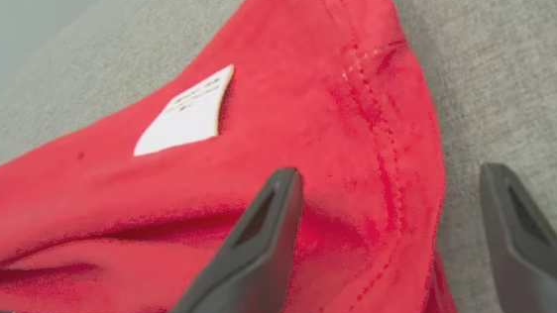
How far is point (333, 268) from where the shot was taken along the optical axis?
0.355 ft

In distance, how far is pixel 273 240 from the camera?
3.61 inches

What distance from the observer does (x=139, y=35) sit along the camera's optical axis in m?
0.27

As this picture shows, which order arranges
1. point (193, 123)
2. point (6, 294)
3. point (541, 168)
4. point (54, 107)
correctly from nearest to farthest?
1. point (541, 168)
2. point (193, 123)
3. point (6, 294)
4. point (54, 107)

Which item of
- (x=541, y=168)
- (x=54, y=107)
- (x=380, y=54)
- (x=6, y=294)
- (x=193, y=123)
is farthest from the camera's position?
(x=54, y=107)

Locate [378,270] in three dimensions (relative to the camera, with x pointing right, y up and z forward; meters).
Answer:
(0.021, -0.024, 0.101)

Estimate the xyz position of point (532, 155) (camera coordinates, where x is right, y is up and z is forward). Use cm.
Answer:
(5.2, 0.0, 9.4)

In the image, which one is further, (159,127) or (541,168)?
(159,127)

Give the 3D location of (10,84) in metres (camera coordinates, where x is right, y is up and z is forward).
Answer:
(-0.195, 0.054, 0.400)

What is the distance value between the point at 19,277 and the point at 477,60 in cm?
15.7

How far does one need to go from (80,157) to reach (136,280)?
75 millimetres

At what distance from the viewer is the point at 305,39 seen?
0.14m

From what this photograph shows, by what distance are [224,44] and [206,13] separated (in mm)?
72

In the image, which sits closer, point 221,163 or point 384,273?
point 384,273

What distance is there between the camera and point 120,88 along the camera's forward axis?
0.811ft

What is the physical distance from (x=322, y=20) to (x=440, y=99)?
3.8 centimetres

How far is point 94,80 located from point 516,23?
0.743 ft

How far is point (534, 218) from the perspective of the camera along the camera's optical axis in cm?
8.1

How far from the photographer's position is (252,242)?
3.58 inches

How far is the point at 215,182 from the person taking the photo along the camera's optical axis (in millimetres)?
130

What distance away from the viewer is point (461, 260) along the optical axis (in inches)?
3.81

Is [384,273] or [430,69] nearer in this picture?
[384,273]

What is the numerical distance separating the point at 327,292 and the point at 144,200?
0.197 feet
